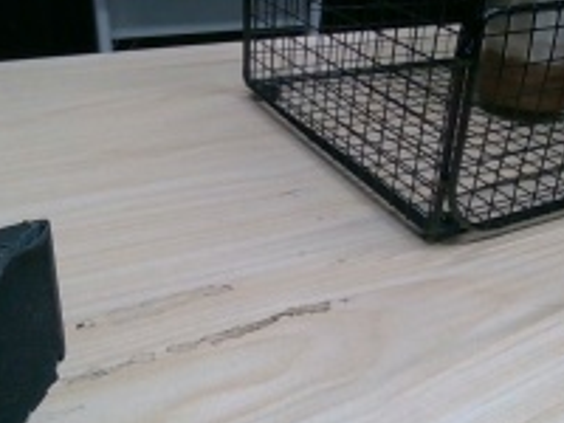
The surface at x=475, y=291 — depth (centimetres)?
23.5 cm

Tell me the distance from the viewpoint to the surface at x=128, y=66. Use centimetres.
45.8 cm

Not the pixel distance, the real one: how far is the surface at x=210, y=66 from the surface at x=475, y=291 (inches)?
11.8 in

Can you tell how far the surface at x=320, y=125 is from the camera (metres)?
0.369 m

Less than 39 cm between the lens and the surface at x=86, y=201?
yes

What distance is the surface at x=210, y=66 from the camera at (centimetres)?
46.5 cm

